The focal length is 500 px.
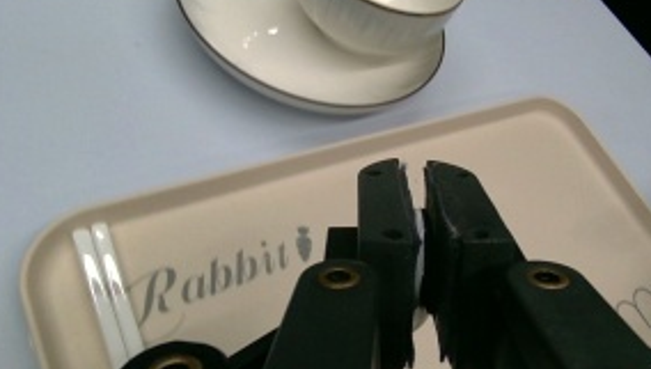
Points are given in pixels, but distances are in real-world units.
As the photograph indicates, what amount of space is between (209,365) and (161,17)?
31.1cm

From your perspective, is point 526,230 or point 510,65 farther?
point 510,65

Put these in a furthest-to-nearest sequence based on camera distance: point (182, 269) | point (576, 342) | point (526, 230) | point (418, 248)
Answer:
point (526, 230) > point (182, 269) > point (418, 248) > point (576, 342)

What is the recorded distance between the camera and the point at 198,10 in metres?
0.321

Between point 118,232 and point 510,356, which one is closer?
point 510,356

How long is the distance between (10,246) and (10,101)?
0.263 feet

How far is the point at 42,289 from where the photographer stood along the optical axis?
22.4 centimetres

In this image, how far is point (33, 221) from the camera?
244 millimetres

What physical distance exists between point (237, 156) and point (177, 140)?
33 mm

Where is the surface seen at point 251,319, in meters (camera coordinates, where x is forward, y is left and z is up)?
(0.240, 0.035, -0.065)

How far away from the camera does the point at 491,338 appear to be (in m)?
0.081

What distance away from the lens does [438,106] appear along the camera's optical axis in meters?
0.357

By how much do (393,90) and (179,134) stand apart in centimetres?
13.7

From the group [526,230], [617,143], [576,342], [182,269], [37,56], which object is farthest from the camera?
[617,143]

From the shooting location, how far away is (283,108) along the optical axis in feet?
1.043

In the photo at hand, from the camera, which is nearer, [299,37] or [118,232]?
[118,232]

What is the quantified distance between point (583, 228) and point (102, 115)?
31.4 centimetres

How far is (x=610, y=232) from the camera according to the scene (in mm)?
340

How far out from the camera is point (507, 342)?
0.076m

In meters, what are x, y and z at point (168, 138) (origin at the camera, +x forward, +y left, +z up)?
(0.285, 0.085, 0.025)

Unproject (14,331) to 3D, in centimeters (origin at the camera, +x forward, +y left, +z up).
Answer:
(21.8, 12.8, -6.1)

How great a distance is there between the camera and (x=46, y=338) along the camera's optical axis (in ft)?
0.698

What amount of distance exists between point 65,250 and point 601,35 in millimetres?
501
